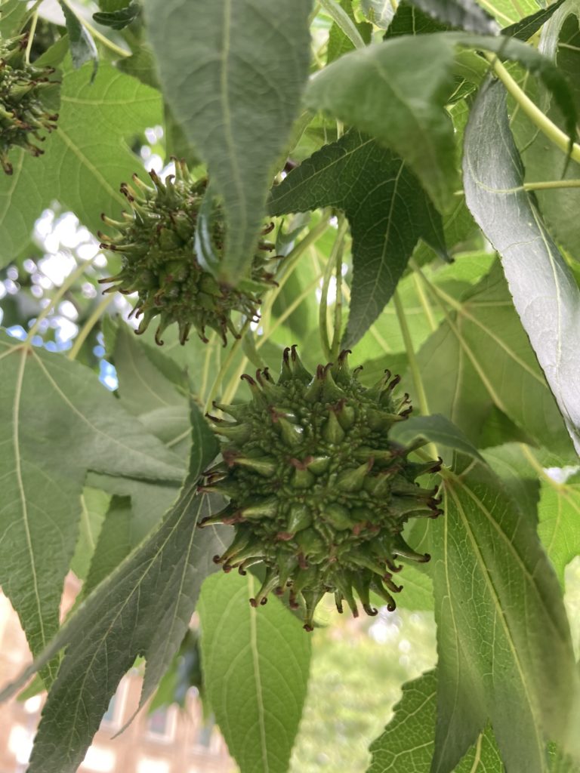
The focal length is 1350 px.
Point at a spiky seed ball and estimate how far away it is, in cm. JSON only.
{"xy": [319, 485], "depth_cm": 17.9}
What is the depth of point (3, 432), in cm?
22.1
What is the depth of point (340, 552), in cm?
17.9
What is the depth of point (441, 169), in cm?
13.3
